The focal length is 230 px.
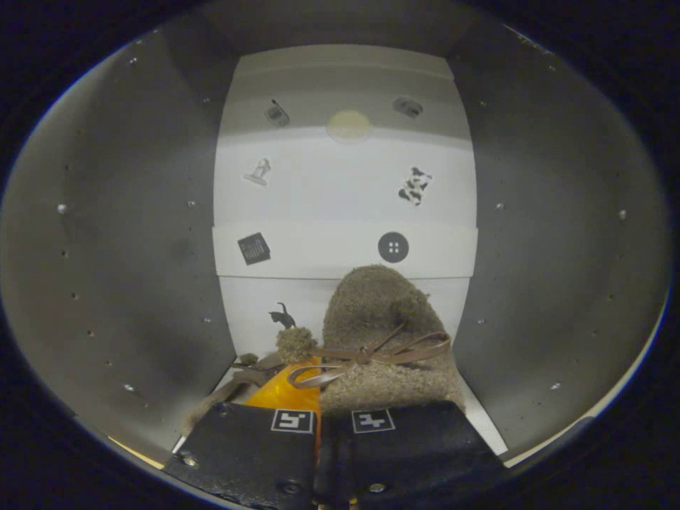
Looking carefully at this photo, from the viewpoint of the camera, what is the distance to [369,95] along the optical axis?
0.809 feet

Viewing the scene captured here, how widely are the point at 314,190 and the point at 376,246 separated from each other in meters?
0.109

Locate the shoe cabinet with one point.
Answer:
[112,269]

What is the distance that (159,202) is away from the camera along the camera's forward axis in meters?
0.176

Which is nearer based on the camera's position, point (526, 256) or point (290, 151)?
point (526, 256)

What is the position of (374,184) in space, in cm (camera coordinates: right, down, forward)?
(4.2, -9.9, 27.0)

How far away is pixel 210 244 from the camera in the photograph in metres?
0.272

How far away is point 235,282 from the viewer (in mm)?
291

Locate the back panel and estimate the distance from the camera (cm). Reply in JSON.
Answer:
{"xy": [331, 191], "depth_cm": 27.1}

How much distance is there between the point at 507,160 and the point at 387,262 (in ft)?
0.693

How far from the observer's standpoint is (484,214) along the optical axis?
0.847ft

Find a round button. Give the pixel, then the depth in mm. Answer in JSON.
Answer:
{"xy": [393, 247], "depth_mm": 282}

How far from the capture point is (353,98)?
0.248 meters

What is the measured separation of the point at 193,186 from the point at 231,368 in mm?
300

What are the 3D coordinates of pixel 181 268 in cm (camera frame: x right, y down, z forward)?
(-17.5, 1.6, 21.4)

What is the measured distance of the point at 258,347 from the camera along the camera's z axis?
31.3 cm

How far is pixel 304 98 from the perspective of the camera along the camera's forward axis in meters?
0.247

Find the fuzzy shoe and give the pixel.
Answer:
(381,319)

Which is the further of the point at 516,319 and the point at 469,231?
the point at 469,231

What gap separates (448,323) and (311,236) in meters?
0.246
